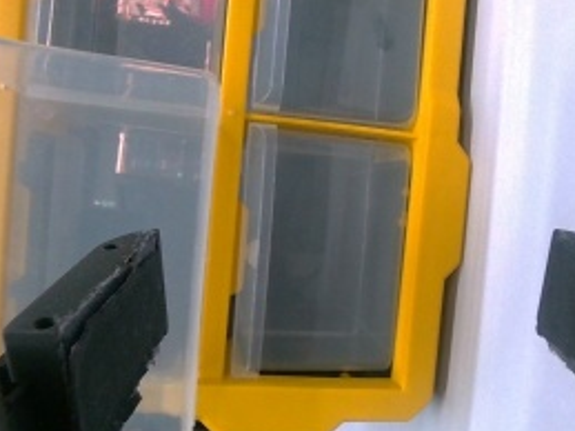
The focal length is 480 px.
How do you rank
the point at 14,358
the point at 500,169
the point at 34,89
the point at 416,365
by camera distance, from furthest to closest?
the point at 416,365, the point at 500,169, the point at 34,89, the point at 14,358

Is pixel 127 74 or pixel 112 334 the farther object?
pixel 127 74

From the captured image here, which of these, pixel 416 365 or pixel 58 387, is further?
pixel 416 365

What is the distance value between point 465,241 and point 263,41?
0.133m

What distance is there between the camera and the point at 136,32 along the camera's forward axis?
8.76 inches

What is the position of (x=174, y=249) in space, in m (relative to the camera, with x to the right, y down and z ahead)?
(-0.032, 0.010, 0.139)

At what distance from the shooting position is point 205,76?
0.141 m

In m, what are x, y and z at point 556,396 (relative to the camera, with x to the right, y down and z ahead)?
(0.093, 0.063, 0.160)

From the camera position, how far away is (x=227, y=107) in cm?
22.1

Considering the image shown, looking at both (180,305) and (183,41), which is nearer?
(180,305)

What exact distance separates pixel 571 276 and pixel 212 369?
16.9 cm

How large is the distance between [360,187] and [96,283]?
0.564ft

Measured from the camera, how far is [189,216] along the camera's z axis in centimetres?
14.4

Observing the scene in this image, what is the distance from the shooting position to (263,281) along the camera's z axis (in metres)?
0.221

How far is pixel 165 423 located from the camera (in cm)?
14.2

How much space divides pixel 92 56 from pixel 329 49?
124 millimetres

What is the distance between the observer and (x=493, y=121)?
0.215m

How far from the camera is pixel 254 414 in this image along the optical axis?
220mm

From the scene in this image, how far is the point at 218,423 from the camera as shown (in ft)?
0.711

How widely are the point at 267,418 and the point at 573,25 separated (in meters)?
0.204

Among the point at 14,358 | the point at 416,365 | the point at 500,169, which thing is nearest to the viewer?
the point at 14,358

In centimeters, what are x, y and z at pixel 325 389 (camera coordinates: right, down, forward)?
(1.8, 8.2, 22.4)

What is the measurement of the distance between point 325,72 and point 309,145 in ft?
0.116
